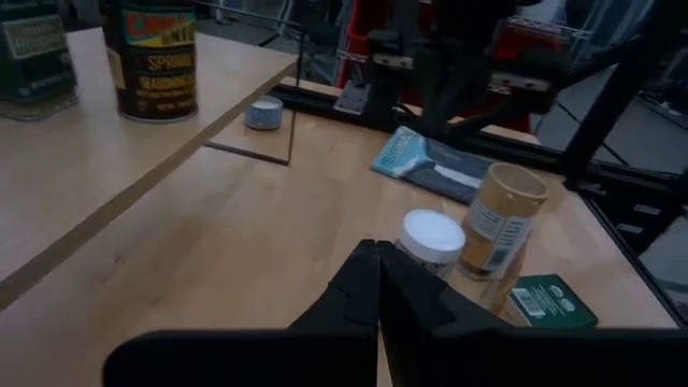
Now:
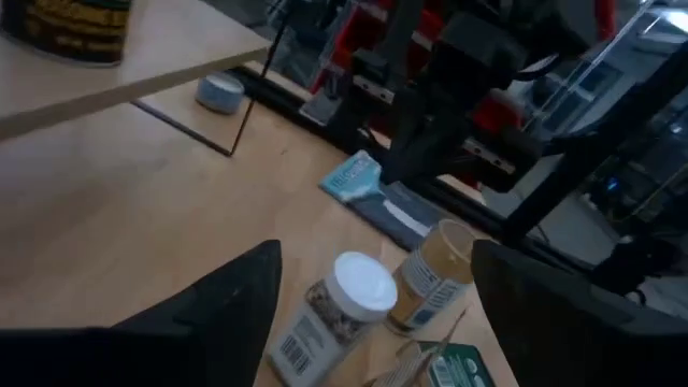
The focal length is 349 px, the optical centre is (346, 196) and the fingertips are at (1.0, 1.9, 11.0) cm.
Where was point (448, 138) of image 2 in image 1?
[470, 79]
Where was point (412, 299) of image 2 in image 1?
[482, 244]
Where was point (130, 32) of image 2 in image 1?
[197, 85]
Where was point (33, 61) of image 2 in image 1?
[145, 130]
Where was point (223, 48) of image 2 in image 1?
[262, 74]
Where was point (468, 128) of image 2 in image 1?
[487, 64]
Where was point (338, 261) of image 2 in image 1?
[405, 222]
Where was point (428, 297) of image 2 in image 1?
[497, 238]
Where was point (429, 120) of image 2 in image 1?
[452, 71]
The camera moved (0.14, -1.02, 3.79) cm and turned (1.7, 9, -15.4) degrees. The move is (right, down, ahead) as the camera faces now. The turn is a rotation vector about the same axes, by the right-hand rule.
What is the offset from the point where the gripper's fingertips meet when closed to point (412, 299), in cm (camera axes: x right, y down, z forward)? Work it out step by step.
Same point in image 1: (482, 244)
Lens distortion: small
Corrected for the turn = (482, 244) rotated by (-1.7, -9, 15.4) degrees = (405, 278)
Parallax in y = 278 - 299 = -21 px
Pixels from centre = 278 - 196 = 82 px
Depth = (focal length * move down - pixels from centre * move ahead) / parallax = (349 * (-1.02) - 82 * 3.79) / (-21) = (-355.98 - 310.78) / (-21) = -666.76 / (-21) = 31.8 cm
Right of the camera = (x - centre x) * depth / focal length = (412 - 346) * 31.8 / 349 = 6.0 cm
Down from the camera = (y - centre y) * depth / focal length = (299 - 196) * 31.8 / 349 = 9.4 cm
Offset = (right, down, depth) - fingertips = (6.0, 9.4, 31.8) - (1.0, 1.9, 11.0) = (5.0, 7.5, 20.8) cm
Between the fingers? no
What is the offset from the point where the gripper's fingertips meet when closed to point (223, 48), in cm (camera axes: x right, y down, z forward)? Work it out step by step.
Same point in image 1: (262, 74)
Lens distortion: small, but the shift is too small to rely on once the turn is undone
Depth by eye ~ 27.8 cm
Right of the camera ~ -9.9 cm
Down from the camera ~ -11.9 cm
Offset = (right, down, depth) - fingertips = (-9.9, -11.9, 27.8) - (1.0, 1.9, 11.0) = (-10.9, -13.8, 16.8) cm
Between the fingers? no
